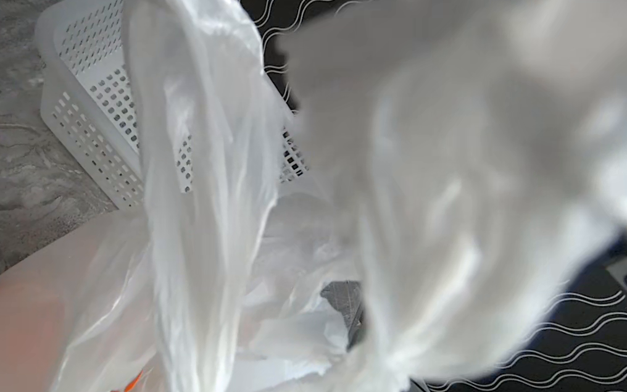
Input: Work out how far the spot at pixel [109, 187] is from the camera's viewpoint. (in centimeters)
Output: Roughly 36.5 cm.
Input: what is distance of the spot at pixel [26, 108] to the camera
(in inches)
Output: Approximately 13.4 in.
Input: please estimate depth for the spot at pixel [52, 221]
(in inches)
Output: Roughly 12.8 in.
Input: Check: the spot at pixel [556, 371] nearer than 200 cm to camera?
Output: yes
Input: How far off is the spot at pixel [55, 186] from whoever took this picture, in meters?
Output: Approximately 0.339 m.
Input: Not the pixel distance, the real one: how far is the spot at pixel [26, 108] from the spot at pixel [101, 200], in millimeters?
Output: I get 107 mm.
